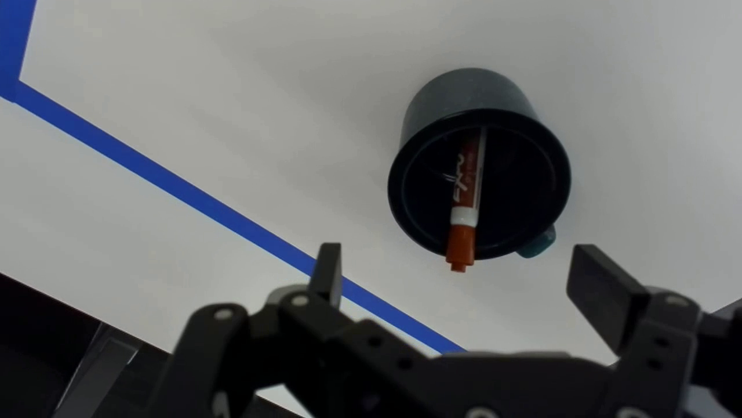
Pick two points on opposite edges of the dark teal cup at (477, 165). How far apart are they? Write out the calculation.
Real span ≈ 9.6 cm
Opposite edges: (401, 145), (569, 190)
Span in the image = √((569 − 401)² + (190 − 145)²) = 174 px
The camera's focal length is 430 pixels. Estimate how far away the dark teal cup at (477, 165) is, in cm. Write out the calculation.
Depth = focal length × real span / span in the image = 430 × 9.6 / 174 = 23.7 cm
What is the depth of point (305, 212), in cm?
37.9
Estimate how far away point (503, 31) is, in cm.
27.6
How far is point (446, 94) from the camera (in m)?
0.252
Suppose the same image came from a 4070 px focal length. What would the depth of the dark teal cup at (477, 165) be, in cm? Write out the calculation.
Depth = focal length × real span / span in the image = 4070 × 9.6 / 174 = 224.6 cm
